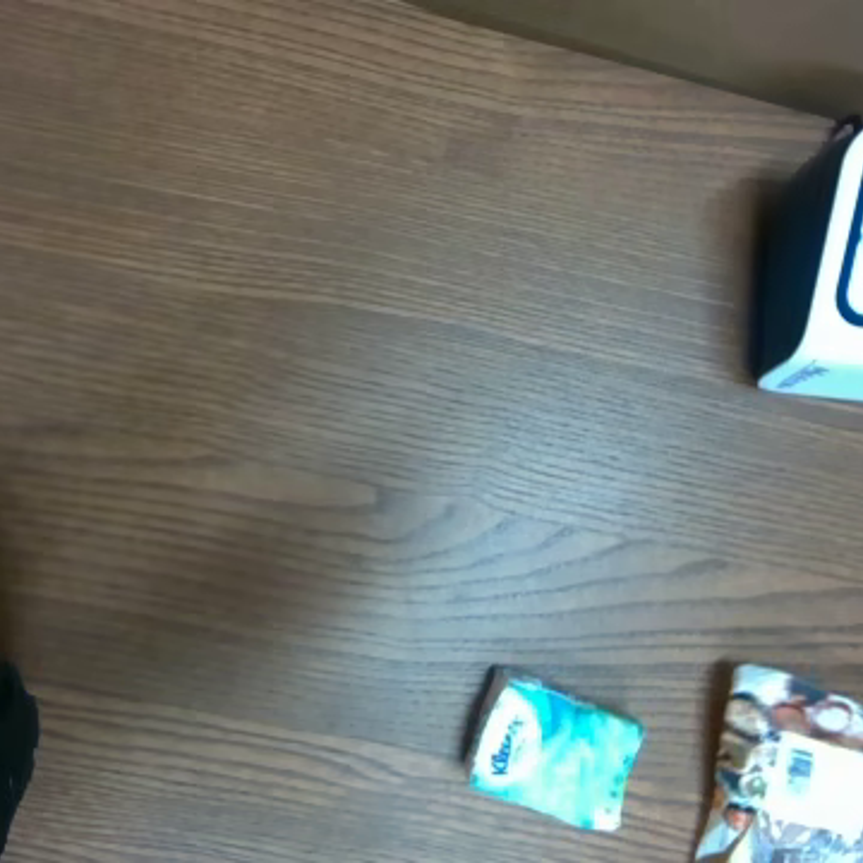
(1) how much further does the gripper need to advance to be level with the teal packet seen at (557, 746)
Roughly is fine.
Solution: 19 cm
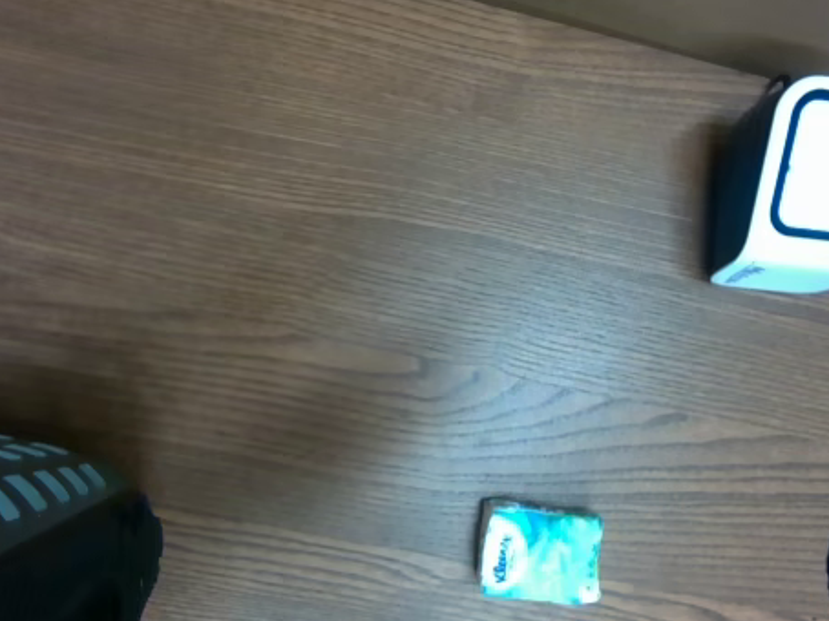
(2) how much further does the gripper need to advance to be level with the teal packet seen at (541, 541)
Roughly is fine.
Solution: 20 cm
